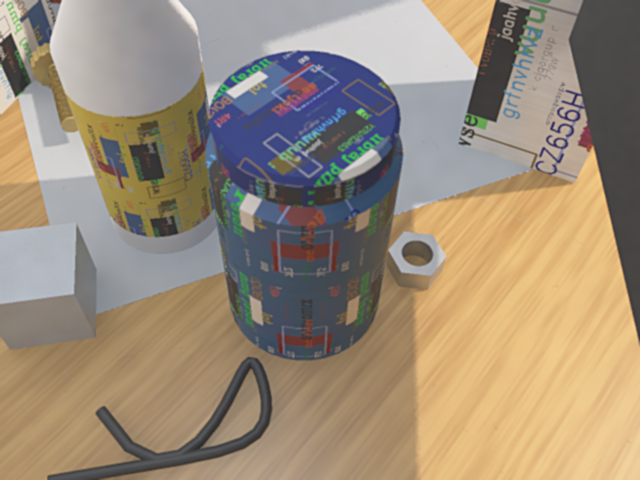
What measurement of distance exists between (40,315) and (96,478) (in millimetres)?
76

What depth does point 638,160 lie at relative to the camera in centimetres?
24.5

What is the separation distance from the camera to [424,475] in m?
0.301

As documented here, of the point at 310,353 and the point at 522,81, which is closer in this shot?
the point at 310,353

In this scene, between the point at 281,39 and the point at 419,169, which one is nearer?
the point at 419,169

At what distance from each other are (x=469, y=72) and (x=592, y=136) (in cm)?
17.9

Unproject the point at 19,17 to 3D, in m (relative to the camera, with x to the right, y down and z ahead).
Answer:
(-0.178, -0.132, 0.412)

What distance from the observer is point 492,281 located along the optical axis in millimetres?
361

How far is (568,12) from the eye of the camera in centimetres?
32.5

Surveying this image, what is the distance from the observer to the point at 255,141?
237mm

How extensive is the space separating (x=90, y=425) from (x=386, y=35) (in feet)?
1.037

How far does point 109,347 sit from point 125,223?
0.205 ft

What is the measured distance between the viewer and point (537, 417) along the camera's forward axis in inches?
12.50

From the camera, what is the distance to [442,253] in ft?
1.161

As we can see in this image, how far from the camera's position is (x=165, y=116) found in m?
0.293

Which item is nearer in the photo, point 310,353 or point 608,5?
point 608,5

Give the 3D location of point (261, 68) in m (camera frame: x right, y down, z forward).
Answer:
(-0.022, -0.064, 0.259)
